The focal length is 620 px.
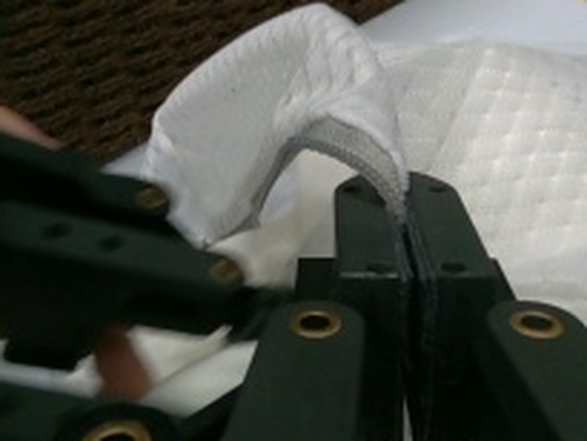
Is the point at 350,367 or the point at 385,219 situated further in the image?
the point at 385,219

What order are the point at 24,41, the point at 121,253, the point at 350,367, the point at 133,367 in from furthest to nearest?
the point at 24,41, the point at 133,367, the point at 121,253, the point at 350,367

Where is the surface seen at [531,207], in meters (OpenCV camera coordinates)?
(0.067, -0.004, 0.170)

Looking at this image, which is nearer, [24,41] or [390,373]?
[390,373]

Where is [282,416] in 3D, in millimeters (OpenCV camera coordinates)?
(-1, 22, 71)

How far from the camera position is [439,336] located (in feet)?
0.319

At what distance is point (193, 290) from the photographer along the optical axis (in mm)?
120

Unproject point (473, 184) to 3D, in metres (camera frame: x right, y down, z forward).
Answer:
(0.052, -0.010, 0.176)

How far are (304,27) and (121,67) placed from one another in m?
0.179

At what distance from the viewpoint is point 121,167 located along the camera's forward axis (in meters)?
0.321

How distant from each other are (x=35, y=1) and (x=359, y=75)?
0.184 m

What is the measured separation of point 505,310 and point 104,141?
0.264 meters

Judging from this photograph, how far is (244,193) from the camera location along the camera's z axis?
155mm

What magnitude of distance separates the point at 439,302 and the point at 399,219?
28 millimetres

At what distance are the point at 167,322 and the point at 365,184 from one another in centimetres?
4.9

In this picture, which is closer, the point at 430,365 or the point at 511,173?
the point at 430,365

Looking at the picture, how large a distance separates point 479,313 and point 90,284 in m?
0.070

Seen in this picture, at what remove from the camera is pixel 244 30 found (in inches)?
13.48

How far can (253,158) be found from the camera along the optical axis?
0.153 metres

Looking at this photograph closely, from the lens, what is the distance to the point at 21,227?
9.4 centimetres

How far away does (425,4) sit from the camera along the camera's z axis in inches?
16.60

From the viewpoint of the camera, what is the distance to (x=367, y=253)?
0.106 meters

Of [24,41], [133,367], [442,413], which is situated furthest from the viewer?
[24,41]
